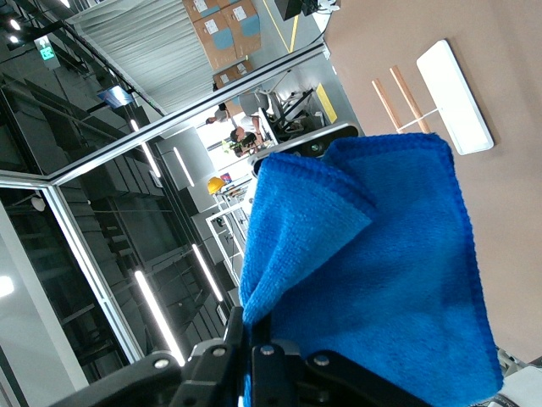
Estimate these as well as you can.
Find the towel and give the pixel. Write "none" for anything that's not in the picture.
(x=381, y=254)
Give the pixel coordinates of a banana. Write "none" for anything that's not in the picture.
none
